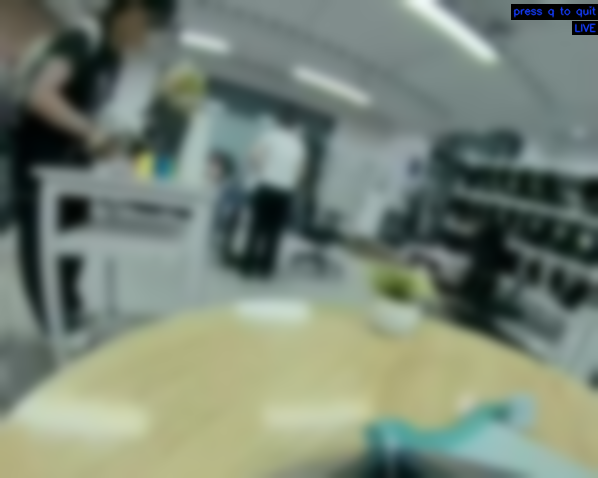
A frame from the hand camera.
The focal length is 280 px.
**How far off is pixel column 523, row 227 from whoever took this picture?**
2.27 meters

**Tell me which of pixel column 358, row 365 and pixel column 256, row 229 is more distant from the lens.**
Pixel column 256, row 229

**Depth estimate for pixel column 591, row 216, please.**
1.70 meters

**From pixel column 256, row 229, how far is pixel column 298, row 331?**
2.40 meters

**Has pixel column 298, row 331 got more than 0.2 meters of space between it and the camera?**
Yes

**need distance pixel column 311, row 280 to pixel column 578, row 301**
2.55 meters

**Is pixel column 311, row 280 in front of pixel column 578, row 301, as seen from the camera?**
No

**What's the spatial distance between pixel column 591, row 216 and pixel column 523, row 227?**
0.66 meters

